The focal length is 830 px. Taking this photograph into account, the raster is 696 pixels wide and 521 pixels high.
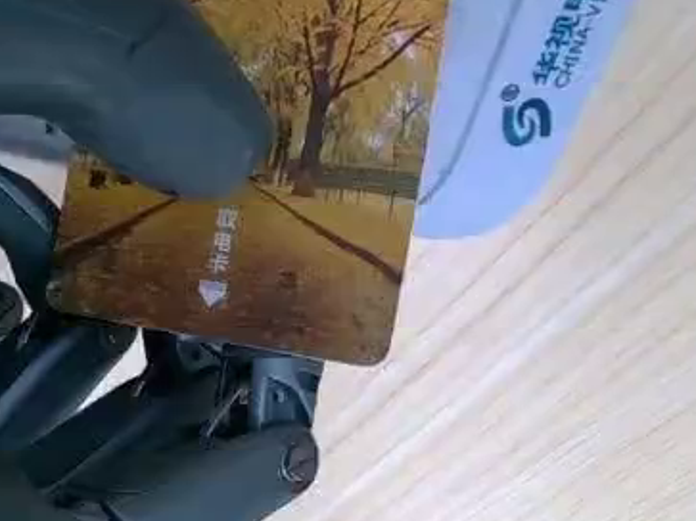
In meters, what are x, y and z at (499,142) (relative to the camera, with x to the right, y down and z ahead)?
(0.025, -0.020, 0.147)

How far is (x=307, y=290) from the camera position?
125 millimetres

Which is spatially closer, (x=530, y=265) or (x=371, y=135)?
(x=371, y=135)

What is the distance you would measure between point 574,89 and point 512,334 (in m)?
0.083

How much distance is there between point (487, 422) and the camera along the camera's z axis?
231mm

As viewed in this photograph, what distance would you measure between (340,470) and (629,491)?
8.2 cm

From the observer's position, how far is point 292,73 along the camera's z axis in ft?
0.398

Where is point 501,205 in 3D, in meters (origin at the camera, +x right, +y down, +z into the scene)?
(0.027, -0.010, 0.155)

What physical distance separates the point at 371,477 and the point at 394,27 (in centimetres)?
16.0

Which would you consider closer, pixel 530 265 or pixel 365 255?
pixel 365 255

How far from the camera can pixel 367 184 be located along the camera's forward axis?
0.123 metres

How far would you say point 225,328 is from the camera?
126 mm

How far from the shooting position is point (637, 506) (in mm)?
250

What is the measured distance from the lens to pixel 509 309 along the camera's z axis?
0.677ft

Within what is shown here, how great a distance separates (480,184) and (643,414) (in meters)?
0.107

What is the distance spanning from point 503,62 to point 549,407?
0.116 meters

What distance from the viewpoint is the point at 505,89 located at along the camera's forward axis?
141 millimetres

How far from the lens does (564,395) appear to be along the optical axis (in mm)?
223

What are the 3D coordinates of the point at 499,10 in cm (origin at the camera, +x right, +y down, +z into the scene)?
(2.3, -3.9, 13.3)

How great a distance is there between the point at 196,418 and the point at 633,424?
0.466 feet
